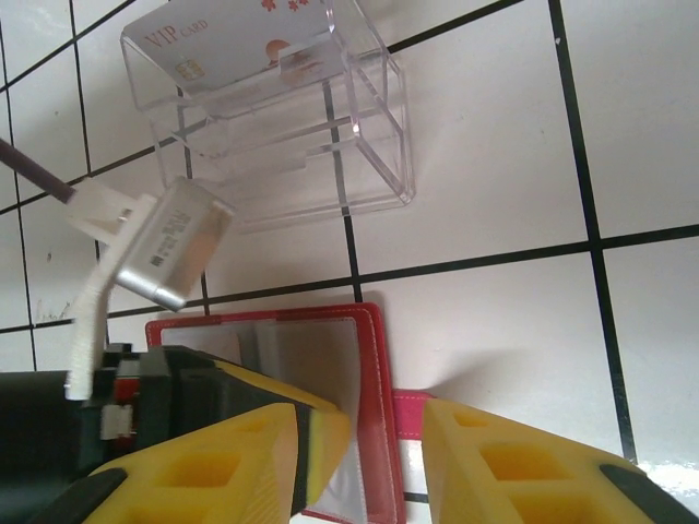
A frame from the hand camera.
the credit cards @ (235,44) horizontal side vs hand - left
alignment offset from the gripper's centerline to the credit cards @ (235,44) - left: 2 inches; up: 3 inches
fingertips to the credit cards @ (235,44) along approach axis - 5 inches
